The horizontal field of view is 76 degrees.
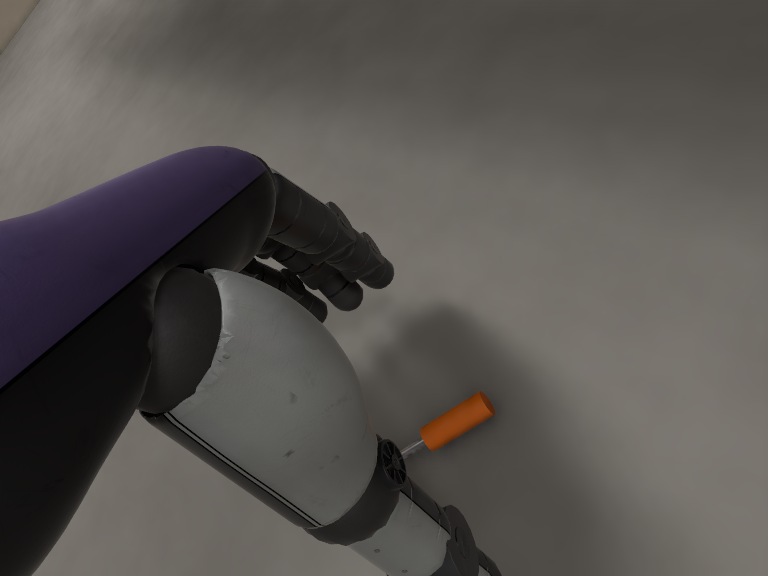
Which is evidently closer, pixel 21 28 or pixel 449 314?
pixel 449 314

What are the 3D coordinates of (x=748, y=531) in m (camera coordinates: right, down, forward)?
(0.175, 0.117, 0.236)

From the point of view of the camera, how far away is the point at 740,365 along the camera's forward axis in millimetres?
266

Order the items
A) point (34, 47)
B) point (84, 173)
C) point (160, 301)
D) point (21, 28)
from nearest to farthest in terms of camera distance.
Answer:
point (160, 301) → point (84, 173) → point (34, 47) → point (21, 28)

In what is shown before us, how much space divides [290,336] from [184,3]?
1413 mm

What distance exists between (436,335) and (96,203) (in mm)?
293

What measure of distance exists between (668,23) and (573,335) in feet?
0.865

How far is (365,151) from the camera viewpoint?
1.776 feet

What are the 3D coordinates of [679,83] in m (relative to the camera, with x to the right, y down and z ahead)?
(0.214, -0.148, 0.357)

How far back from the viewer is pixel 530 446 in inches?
12.23

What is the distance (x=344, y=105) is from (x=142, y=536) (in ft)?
1.710

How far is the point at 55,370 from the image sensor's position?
0.288ft

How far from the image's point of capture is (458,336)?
37.4 centimetres

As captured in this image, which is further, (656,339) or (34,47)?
(34,47)

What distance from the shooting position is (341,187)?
539 mm

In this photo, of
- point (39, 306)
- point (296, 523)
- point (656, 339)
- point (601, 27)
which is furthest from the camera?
point (601, 27)

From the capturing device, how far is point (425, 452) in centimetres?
35.0

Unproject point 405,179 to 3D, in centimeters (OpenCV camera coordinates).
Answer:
(2.1, -10.7, 48.4)

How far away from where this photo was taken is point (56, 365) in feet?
0.290

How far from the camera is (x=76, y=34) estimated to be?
2.014m

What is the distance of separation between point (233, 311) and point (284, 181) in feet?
0.375

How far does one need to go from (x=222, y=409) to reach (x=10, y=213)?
1614mm

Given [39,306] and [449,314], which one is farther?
[449,314]
